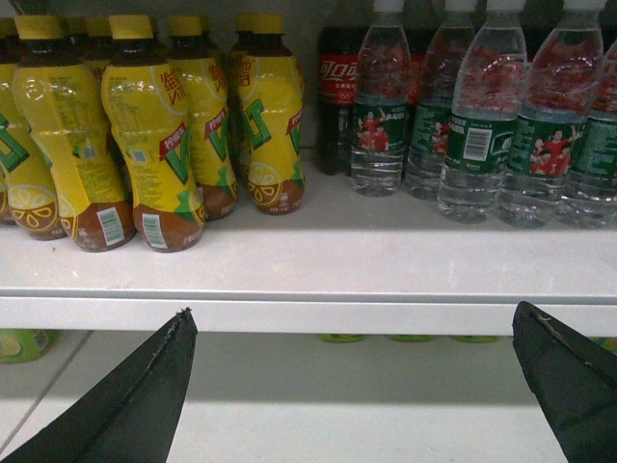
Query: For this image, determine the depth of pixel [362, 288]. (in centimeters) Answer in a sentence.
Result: That's 34.3 centimetres.
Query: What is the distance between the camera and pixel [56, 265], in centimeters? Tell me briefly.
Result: Estimated at 36.8 centimetres.
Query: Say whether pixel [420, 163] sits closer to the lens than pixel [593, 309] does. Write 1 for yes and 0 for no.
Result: 0
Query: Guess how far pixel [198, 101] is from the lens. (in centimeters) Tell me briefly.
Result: 37.0 centimetres.
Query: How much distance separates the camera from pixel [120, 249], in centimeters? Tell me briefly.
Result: 39.2 centimetres, roughly.
